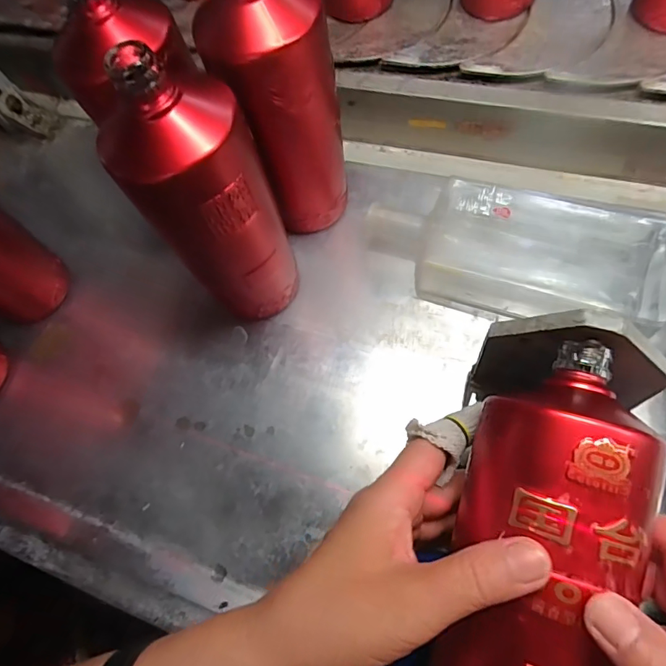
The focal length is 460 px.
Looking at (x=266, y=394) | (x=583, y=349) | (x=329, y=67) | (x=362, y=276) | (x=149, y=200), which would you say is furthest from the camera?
(x=362, y=276)

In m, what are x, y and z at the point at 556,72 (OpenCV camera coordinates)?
(0.207, -0.241, 0.431)

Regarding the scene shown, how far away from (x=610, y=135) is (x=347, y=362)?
0.300 metres

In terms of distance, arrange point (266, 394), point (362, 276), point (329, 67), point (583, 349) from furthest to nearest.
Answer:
point (362, 276)
point (266, 394)
point (329, 67)
point (583, 349)

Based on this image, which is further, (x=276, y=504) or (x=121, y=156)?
(x=276, y=504)

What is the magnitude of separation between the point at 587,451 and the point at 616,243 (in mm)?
205

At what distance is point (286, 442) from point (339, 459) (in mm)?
44

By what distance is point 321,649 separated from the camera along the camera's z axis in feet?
0.608

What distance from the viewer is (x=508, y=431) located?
225 millimetres

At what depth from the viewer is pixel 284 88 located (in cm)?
30.3

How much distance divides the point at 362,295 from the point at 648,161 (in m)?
0.284

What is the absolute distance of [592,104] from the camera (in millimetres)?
400

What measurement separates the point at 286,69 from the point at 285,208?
119mm

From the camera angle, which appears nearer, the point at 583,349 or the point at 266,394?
the point at 583,349

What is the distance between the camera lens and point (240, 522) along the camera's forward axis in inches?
13.45

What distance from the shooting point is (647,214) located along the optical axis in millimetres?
344

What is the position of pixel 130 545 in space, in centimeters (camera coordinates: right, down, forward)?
(-15.2, 15.9, 34.6)

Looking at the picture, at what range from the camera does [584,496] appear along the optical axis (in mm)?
191

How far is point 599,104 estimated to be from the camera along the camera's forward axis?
1.308 ft

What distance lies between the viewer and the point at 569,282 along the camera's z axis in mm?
327

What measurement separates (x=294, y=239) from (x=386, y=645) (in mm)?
329

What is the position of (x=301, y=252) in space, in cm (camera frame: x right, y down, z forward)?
(-2.9, -7.5, 43.1)

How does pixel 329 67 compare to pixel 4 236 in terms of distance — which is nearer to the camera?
pixel 329 67
